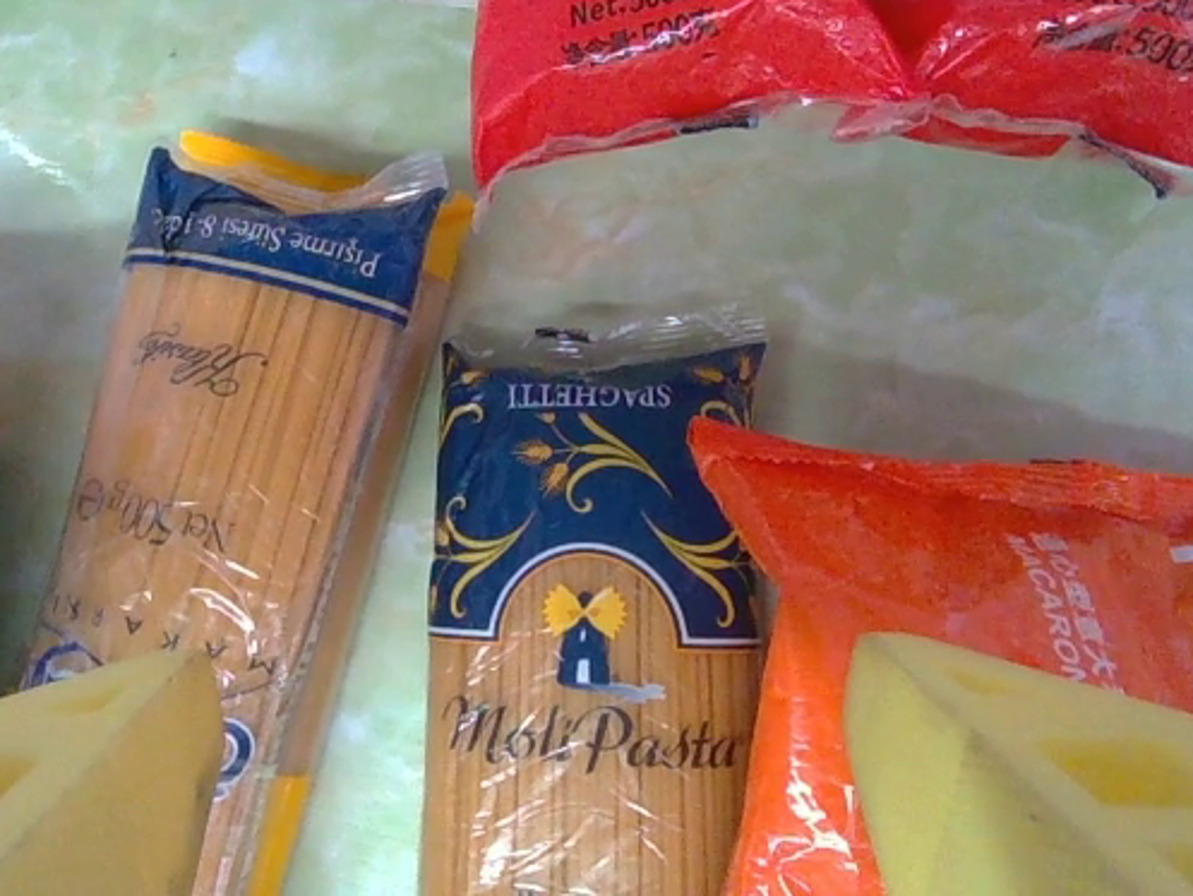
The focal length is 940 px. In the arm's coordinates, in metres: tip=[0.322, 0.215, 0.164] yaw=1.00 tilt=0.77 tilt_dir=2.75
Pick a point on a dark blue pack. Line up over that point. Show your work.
Dark blue pack: at (582, 659)
Where the gripper would land: (626, 655)
Gap right in the image: about -0.009 m
Gap up in the image: about 0.000 m
Image right, in the arm's axes = (cos(yaw), sin(yaw)) = (cos(1.00), sin(1.00)) = (0.540, 0.841)
Image up, in the arm's axes = (-sin(yaw), cos(yaw)) = (-0.841, 0.540)
Move = gap right * image right + gap up * image up = -0.009 * (0.540, 0.841) + 0.000 * (-0.841, 0.540) = (-0.005, -0.008) m
Goal = tip + move = (0.322, 0.215) + (-0.005, -0.008) = (0.317, 0.207) m
Distance to move = sqrt((-0.005)^2 + (-0.008)^2) = 0.009 m
Lined up already (within 0.02 m)? 0.009 < 0.02, so yes
